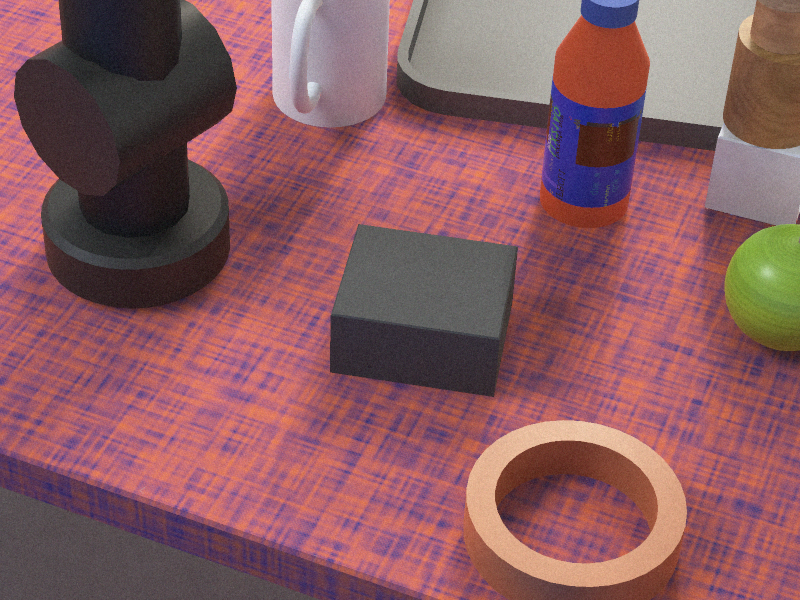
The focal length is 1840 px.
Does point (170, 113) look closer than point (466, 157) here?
Yes

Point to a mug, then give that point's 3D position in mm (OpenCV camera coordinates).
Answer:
(330, 59), at (-40, -140, 1067)

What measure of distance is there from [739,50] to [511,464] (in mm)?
278

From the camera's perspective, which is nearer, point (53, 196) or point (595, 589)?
point (595, 589)

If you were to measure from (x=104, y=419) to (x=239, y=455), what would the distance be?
0.237 feet

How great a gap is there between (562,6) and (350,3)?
0.21 m

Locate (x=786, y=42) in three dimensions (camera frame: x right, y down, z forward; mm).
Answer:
(205, -137, 977)

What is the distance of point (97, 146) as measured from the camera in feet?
2.96

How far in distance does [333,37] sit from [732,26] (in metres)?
0.29

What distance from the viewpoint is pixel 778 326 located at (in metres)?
0.94

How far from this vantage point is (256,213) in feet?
3.41

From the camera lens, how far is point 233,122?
3.610ft

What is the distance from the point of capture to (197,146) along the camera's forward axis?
3.550ft

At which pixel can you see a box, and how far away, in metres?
(423, 310), 0.922 metres

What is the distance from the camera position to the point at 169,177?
95.1cm

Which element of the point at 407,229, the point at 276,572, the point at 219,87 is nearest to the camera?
the point at 276,572

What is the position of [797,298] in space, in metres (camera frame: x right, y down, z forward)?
(0.201, -0.001, 0.928)

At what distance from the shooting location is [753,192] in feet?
3.40

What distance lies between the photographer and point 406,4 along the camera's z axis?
1.20 metres
